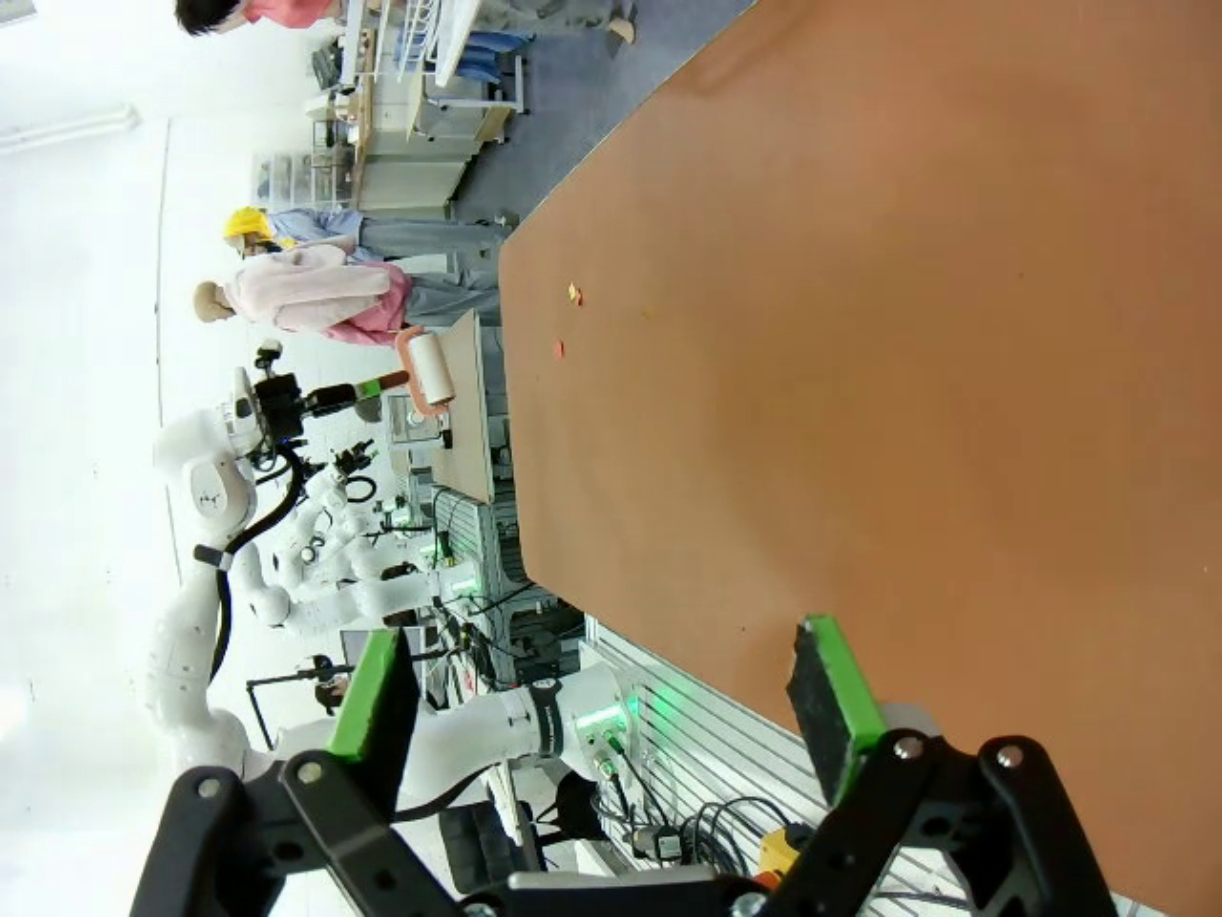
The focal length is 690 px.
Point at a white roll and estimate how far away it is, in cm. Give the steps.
Position in the image: (426, 354)
Endpoints: (419, 335), (442, 404)
Span in the image = sqrt((442 - 419)^2 + (404 - 335)^2) = 73 px
Actual span ≈ 10.8 cm
Distance from the camera = focal length * actual span / span in the image = 690 * 10.8 / 73 = 102.1 cm
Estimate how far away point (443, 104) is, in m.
3.06
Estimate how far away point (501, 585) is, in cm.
225.4
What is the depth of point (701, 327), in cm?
61.3
